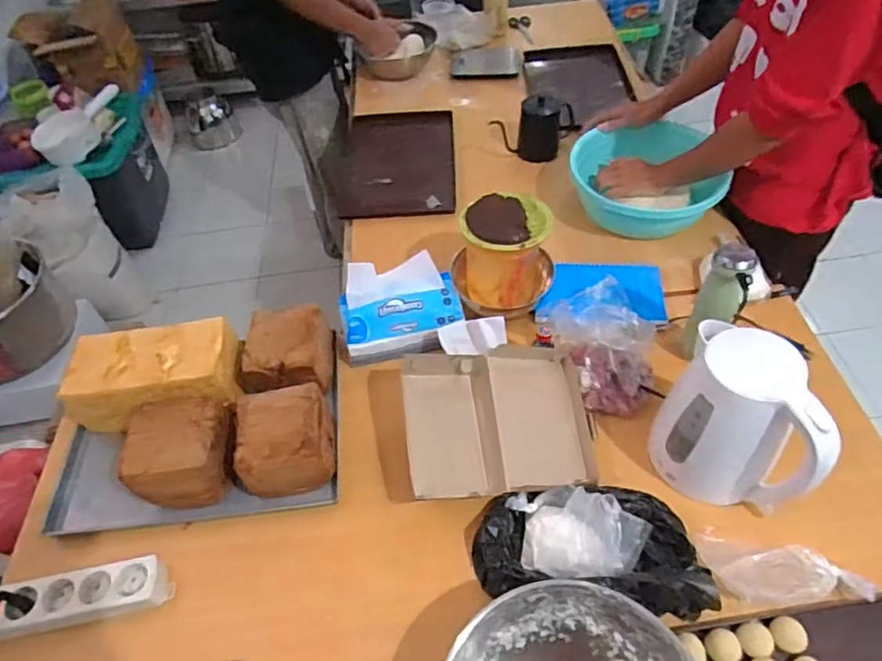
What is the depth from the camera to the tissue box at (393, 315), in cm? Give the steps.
Opposite edges: (340, 316), (458, 296)
True size across the view ≈ 18.8 cm
Size in the image = sqrt((458 - 340)^2 + (316 - 296)^2) = 120 px
Focal length ≈ 590 px
Depth = focal length * true size / size in the image = 590 * 18.8 / 120 = 92.4 cm
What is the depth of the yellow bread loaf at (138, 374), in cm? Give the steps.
Opposite edges: (58, 390), (237, 365)
True size across the view ≈ 26.7 cm
Size in the image = sqrt((237 - 58)^2 + (390 - 365)^2) = 181 px
Depth = focal length * true size / size in the image = 590 * 26.7 / 181 = 87.0 cm
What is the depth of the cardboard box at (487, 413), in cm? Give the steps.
Opposite edges: (404, 424), (589, 424)
True size across the view ≈ 26.0 cm
Size in the image = 589 - 404 = 185 px
Depth = focal length * true size / size in the image = 590 * 26.0 / 185 = 82.9 cm
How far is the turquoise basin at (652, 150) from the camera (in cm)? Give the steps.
Opposite edges: (571, 178), (732, 178)
True size across the view ≈ 29.3 cm
Size in the image = 732 - 571 = 161 px
Depth = focal length * true size / size in the image = 590 * 29.3 / 161 = 107.4 cm
